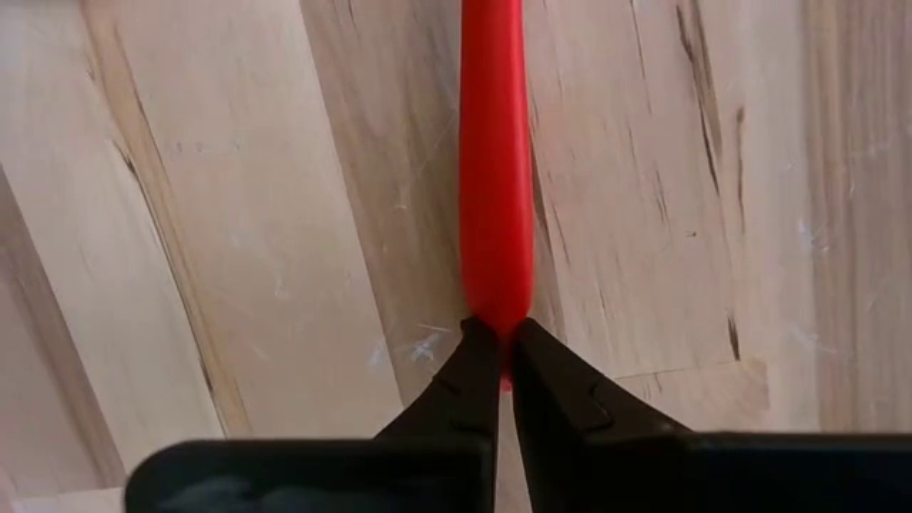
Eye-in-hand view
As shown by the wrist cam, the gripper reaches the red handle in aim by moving up.
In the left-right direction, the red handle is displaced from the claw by 0.2 inches to the left.
